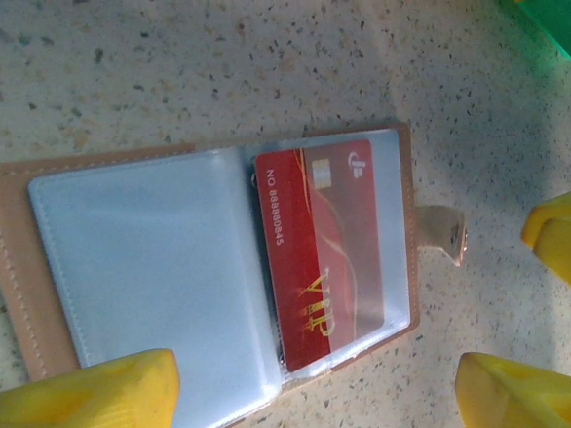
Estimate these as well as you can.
**With the gripper at the image centre, which of its sides is less likely to bump the soft wallet @ (136, 245), left or right? Answer in JSON.**
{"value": "right"}

**From the camera's view, is the claim 'the soft wallet @ (136, 245) is not right of the card @ (325, 257)' mistaken? Answer in JSON.**
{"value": "no"}

